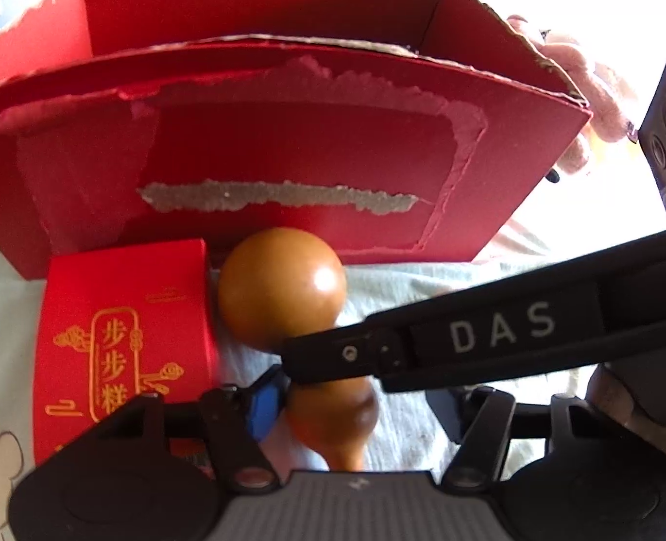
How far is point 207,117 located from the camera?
0.108 m

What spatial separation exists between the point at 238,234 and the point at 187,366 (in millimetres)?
68

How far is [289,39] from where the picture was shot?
9.1 centimetres

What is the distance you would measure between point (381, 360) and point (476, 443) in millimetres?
29

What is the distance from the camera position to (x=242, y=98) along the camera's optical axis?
104 mm

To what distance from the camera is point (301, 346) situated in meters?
0.113

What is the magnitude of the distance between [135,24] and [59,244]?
0.194 meters

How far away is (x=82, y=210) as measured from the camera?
130 mm

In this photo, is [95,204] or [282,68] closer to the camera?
[282,68]

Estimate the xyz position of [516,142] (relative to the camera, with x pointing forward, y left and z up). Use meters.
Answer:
(0.135, -0.078, 0.056)

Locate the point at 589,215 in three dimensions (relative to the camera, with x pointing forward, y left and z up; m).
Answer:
(0.286, -0.248, 0.057)

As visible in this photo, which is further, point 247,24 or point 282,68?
point 247,24

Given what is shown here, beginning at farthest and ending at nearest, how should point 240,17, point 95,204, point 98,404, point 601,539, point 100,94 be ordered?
point 240,17 > point 95,204 > point 98,404 > point 100,94 > point 601,539

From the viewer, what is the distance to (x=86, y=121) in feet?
0.309

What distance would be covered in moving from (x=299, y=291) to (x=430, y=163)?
76 mm

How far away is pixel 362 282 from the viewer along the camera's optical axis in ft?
0.662

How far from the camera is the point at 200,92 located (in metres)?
0.099

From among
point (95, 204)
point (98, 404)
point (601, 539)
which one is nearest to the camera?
point (601, 539)

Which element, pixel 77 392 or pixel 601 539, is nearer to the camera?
pixel 601 539

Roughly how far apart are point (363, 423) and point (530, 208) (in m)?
0.238

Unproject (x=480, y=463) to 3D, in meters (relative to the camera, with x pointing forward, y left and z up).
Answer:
(0.060, -0.029, -0.038)

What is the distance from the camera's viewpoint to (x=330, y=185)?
148 mm

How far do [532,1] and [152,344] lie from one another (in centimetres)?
89.2
